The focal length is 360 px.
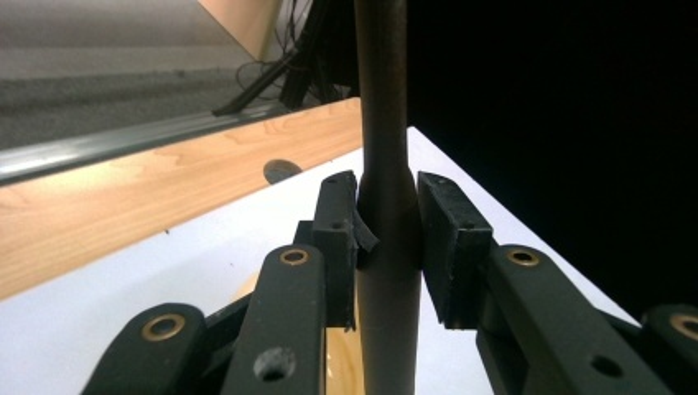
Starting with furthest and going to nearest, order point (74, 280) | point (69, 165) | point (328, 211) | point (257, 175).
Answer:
point (69, 165) > point (257, 175) > point (74, 280) > point (328, 211)

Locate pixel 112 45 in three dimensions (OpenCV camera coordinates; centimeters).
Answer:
(-97.9, -63.2, 146.7)

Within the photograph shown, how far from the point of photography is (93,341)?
21.6cm

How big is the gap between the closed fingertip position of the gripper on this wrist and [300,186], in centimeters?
26.8

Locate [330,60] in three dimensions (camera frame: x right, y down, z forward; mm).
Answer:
(-79, -571, 1479)

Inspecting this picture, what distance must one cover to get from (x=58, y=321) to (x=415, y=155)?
0.417 metres

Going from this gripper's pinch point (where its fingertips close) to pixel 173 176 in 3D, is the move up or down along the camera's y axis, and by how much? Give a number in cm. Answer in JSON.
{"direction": "up", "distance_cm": 2.8}

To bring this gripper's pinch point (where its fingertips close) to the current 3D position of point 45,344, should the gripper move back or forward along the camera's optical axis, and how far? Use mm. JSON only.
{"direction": "forward", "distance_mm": 92}

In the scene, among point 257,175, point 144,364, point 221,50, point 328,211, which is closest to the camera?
point 144,364

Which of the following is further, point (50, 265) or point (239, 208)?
point (239, 208)

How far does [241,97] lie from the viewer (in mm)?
1479

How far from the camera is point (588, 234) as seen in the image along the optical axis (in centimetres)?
83.0

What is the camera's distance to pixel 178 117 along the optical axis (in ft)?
4.495

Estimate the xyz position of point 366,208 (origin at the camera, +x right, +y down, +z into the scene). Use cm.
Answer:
(0.5, 0.3, 9.6)

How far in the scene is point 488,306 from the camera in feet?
0.254

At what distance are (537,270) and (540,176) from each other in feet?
3.149

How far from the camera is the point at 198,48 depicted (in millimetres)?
1697

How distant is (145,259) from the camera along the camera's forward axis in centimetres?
26.0

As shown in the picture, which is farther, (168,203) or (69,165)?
(69,165)

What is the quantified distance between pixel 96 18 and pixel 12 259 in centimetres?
175.1

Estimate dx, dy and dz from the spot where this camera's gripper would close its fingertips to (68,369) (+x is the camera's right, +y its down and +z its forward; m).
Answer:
(-0.170, 0.091, 0.089)

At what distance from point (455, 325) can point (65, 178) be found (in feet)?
1.115

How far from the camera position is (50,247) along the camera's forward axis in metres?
0.259

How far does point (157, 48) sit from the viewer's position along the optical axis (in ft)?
5.170

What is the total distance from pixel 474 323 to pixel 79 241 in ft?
0.985

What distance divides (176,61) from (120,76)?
0.872ft

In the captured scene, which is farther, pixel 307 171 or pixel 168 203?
pixel 307 171
